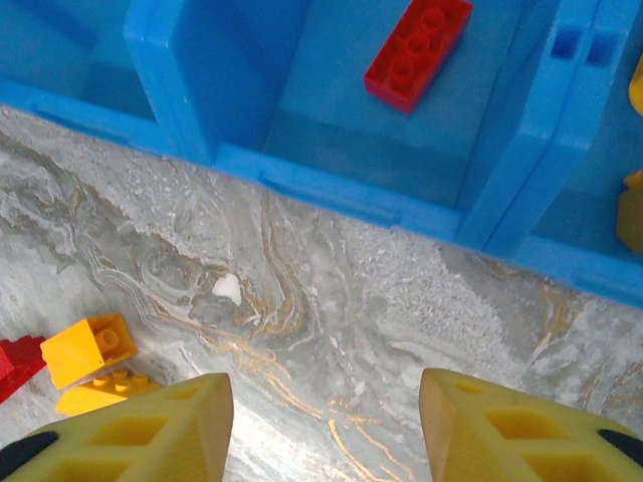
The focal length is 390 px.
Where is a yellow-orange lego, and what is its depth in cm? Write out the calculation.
Location: (98, 341)
Opposite edges: (75, 323), (96, 370)
Size in pixels = sqrt((96 - 75)^2 + (370 - 323)^2) = 51 px
Actual size: about 3.2 cm
Depth = focal length * actual size / size in pixels = 390 * 3.2 / 51 = 24.5 cm
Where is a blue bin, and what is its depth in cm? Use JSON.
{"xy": [244, 89], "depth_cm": 21.1}
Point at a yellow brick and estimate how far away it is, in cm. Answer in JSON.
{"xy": [101, 392], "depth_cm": 23.7}
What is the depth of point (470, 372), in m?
0.227
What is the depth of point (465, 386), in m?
0.081
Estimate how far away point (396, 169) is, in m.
0.238
